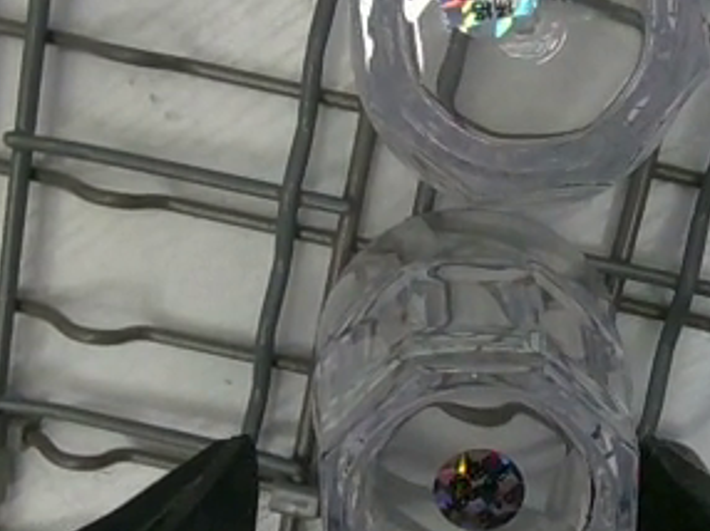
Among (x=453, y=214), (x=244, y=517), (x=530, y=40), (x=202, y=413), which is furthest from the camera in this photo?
(x=202, y=413)

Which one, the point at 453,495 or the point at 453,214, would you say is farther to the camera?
the point at 453,214

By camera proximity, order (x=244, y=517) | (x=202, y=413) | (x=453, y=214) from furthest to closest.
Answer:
(x=202, y=413)
(x=453, y=214)
(x=244, y=517)

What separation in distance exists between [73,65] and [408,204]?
75 millimetres

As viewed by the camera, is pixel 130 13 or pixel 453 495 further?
pixel 130 13

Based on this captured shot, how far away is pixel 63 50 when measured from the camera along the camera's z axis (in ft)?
0.688

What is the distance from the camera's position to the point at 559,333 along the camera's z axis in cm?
14.7

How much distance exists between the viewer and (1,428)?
221 millimetres

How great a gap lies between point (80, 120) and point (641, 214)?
11.8 cm

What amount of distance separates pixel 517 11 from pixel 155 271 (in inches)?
4.60

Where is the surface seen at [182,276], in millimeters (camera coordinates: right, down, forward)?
(-37, 3, 215)

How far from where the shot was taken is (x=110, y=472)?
0.735ft

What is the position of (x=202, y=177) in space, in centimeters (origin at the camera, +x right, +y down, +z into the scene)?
(-3.1, -1.8, 20.4)

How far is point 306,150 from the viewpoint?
0.670 feet

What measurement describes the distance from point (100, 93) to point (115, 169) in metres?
0.016

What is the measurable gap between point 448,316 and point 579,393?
0.023m

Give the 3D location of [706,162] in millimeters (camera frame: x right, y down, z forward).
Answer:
(72, -21, 195)

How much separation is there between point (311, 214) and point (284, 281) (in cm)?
1.5

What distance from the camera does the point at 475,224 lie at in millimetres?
186

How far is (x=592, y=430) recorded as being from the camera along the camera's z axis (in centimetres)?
13.2

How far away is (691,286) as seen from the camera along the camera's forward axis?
7.66 inches

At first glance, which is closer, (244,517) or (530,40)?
(530,40)

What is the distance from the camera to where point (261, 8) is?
0.204 meters
